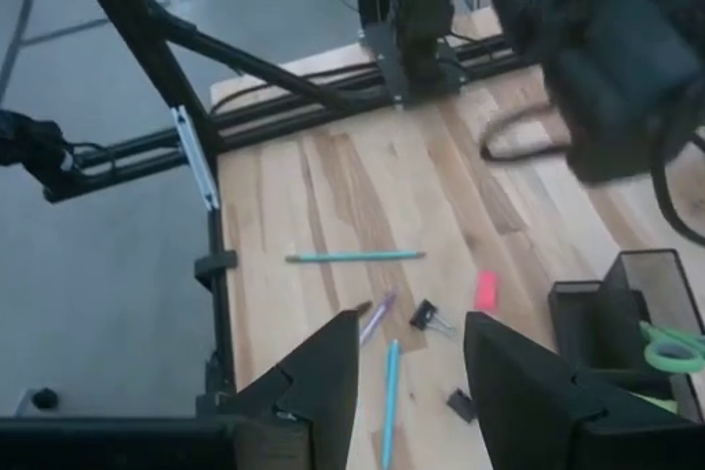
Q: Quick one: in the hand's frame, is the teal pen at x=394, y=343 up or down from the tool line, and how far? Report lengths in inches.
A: 9.1 in down
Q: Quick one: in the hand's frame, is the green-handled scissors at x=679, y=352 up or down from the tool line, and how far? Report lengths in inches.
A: 5.7 in down
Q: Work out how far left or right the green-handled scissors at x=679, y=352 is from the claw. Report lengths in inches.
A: 9.4 in right
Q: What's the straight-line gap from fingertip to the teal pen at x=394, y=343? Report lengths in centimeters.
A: 42.6 cm
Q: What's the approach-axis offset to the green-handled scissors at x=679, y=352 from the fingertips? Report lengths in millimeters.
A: 208 mm
